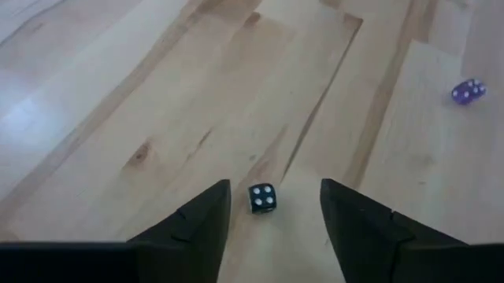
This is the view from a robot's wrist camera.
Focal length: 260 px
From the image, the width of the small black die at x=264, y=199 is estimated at fourteen millimetres.
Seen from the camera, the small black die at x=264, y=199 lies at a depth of one hundred forty-two millimetres.
